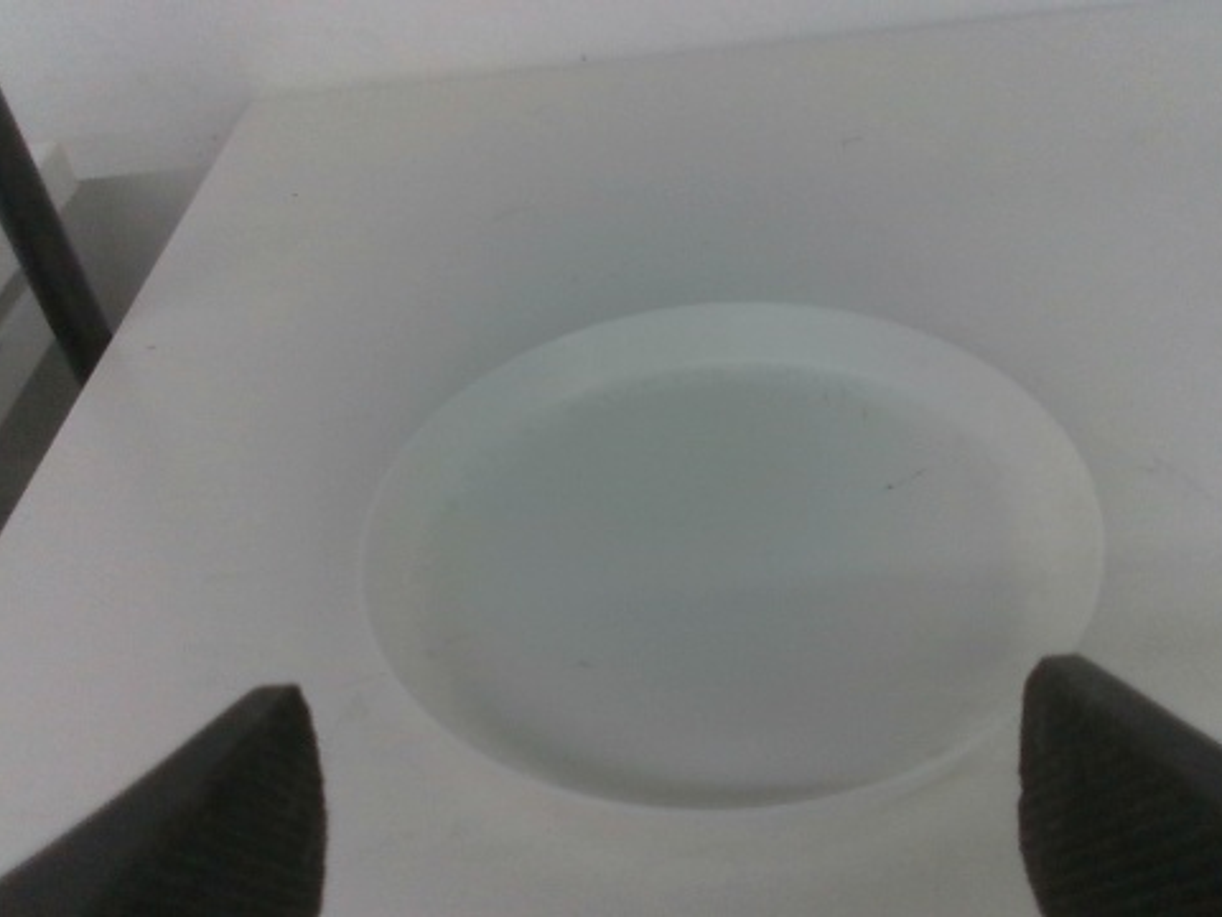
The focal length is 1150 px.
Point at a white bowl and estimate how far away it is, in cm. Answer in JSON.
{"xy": [734, 548], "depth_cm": 30.8}
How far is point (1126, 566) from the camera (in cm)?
29.0
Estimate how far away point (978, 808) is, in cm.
24.1
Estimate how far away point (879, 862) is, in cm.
23.4
